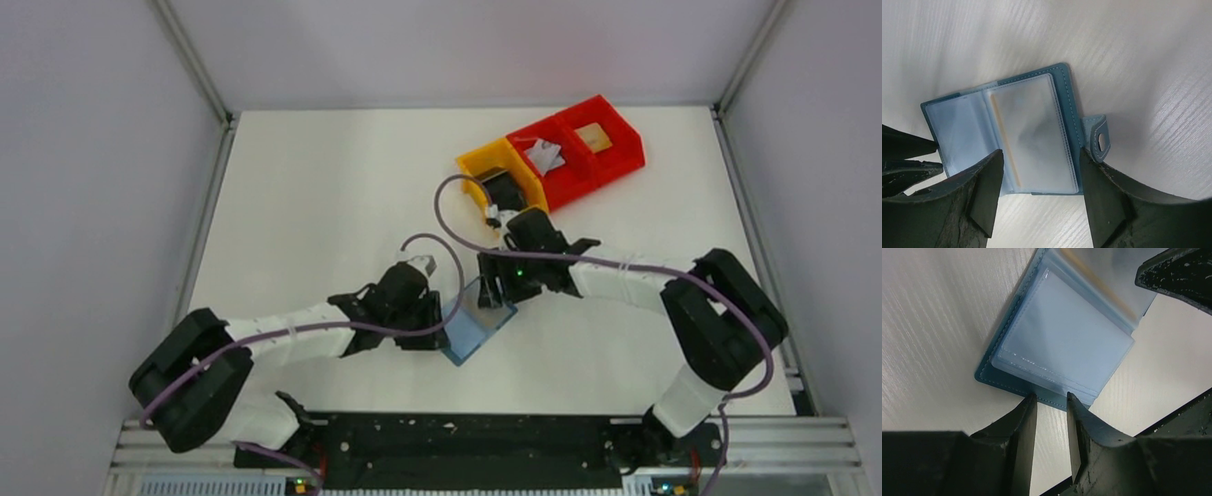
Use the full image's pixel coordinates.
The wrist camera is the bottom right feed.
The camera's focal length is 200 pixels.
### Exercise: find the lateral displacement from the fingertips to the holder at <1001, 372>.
3.2 cm to the left

